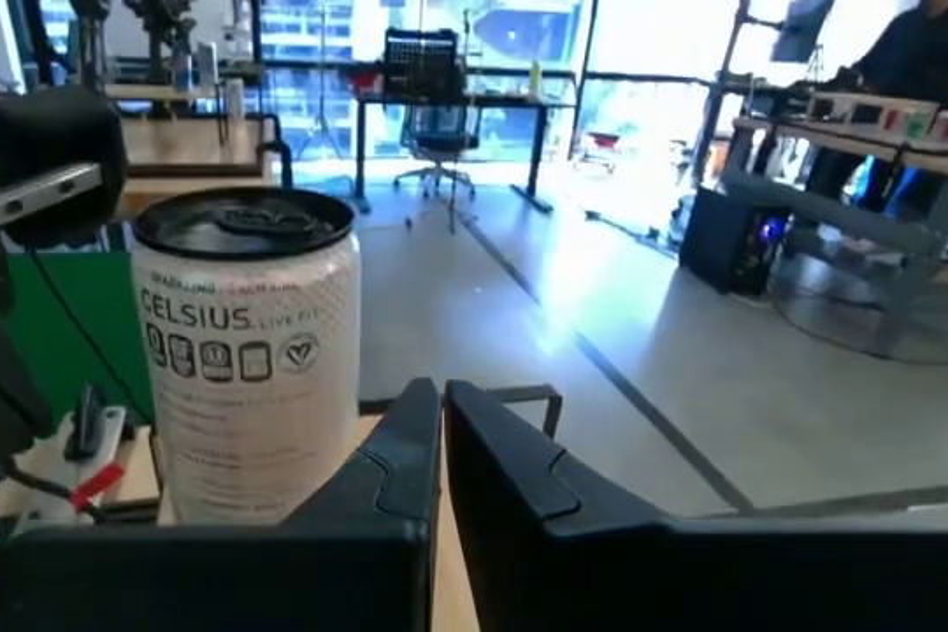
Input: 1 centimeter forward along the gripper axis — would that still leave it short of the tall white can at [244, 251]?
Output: Yes.
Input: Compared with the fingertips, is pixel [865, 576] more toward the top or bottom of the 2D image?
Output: Bottom.
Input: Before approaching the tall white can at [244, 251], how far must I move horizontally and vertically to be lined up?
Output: Left by 4.5 centimeters / up by 2.3 centimeters.
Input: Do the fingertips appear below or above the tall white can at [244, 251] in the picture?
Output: Below.
